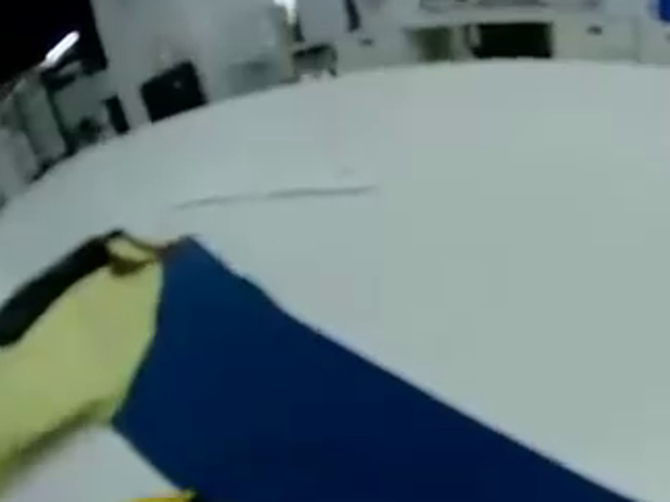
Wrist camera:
distance from camera to point (515, 198)? (Unit: centimeters) Format: JSON
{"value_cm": 33.6}
what depth is point (550, 318) at
(Unit: centimeters) Format: JSON
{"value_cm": 21.8}
How far apart, point to point, are point (550, 318) and point (515, 198)? (Unit: centimeters) Format: JSON
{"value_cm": 14.7}
Distance of point (187, 299) from the lens? (Unit: centimeters) Format: JSON
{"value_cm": 33.8}
Point (229, 486) and point (94, 480): distance? (Unit: centimeters) Format: JSON
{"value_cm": 10.7}
